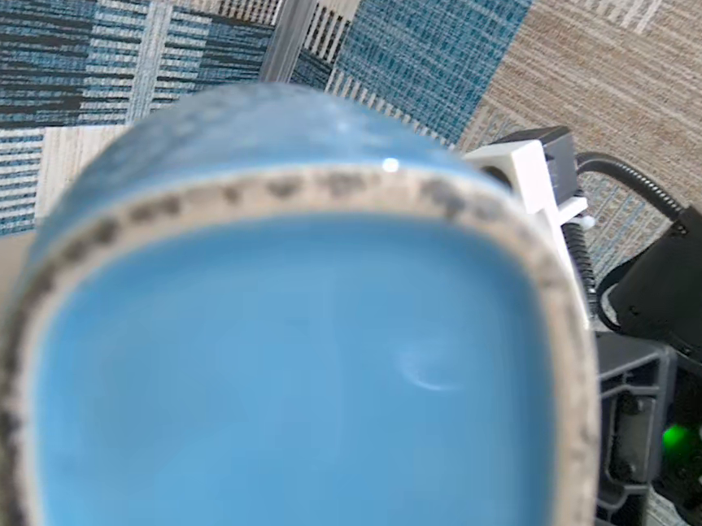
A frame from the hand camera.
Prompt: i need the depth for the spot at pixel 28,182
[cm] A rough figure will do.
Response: About 61 centimeters.

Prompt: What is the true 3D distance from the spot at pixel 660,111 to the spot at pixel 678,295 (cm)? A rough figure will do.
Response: About 43 centimeters.

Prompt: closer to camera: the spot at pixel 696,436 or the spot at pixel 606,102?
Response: The spot at pixel 696,436.

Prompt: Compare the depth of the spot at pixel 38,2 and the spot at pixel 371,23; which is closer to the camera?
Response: The spot at pixel 38,2.

